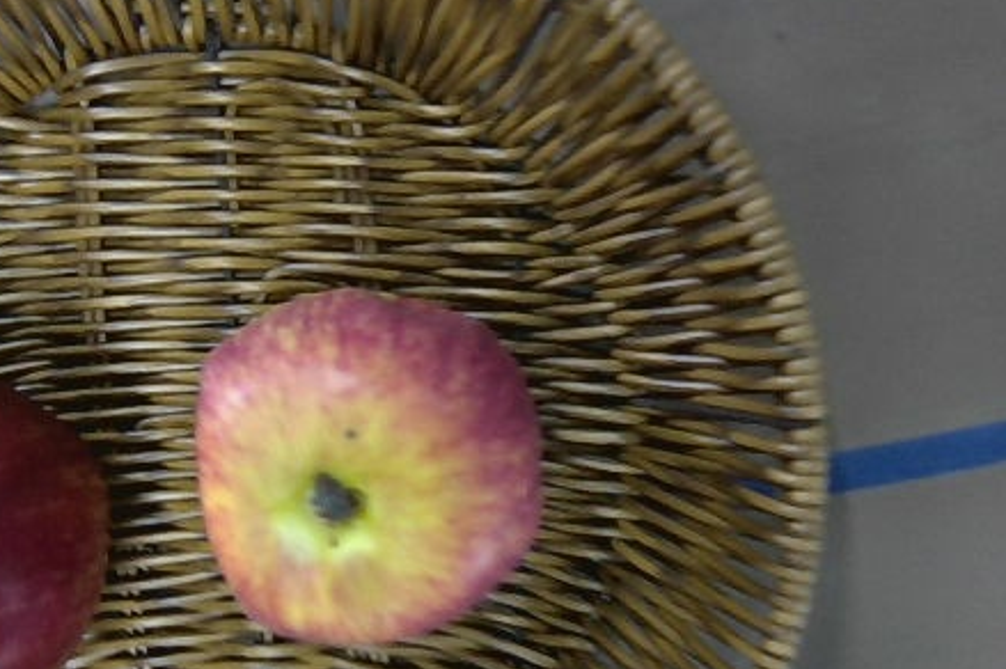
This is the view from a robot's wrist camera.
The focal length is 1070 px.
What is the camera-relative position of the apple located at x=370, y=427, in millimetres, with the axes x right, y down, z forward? [-25, 8, 204]
